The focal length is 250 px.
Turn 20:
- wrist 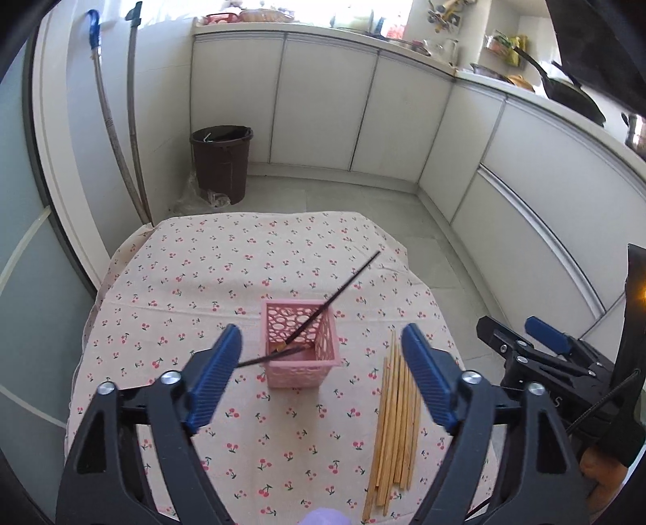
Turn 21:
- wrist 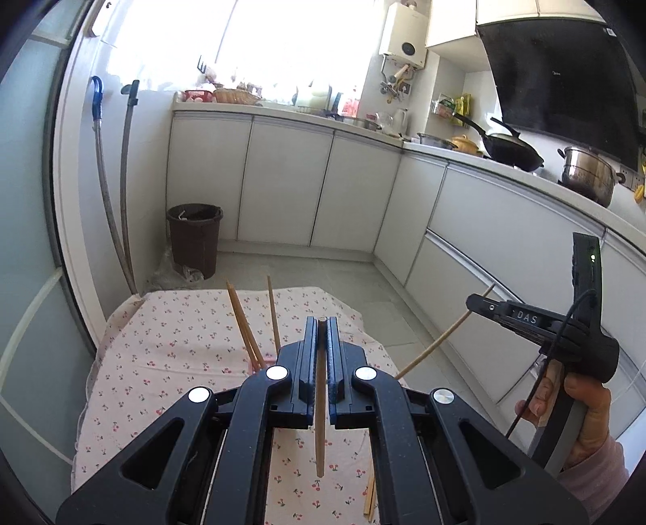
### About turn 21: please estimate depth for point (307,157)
Maybe 1.132m.

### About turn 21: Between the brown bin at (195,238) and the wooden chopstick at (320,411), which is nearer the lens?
The wooden chopstick is the nearer one.

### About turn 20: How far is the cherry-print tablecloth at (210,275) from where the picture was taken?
About 0.382m from the camera.

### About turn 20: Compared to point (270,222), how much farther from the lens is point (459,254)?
0.481m farther.

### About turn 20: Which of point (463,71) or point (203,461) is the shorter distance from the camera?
It's point (203,461).

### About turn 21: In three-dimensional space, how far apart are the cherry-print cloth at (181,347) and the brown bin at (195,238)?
0.618m or so.

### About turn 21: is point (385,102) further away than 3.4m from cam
no

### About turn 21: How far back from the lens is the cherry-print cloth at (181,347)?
About 0.407m from the camera.

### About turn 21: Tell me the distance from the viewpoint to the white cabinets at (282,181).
That's 1.164m.

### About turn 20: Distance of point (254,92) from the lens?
Roughly 0.854m from the viewpoint.

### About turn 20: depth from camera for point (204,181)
Estimated at 0.864m.

